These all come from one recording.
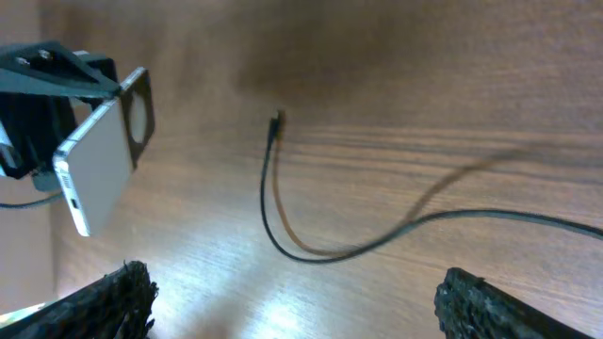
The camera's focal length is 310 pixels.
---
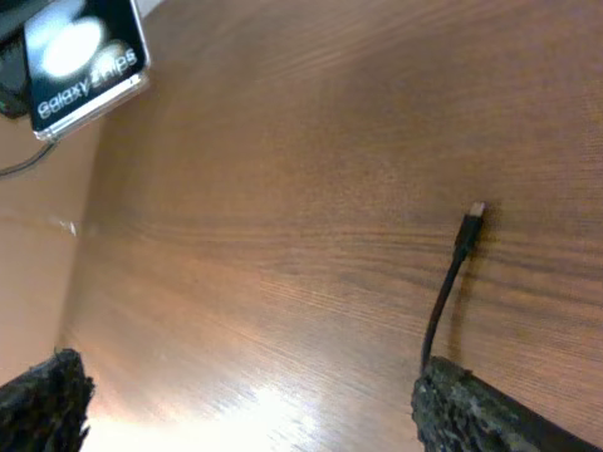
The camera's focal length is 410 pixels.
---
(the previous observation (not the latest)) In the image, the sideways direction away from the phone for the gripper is right.
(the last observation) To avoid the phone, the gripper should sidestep right.
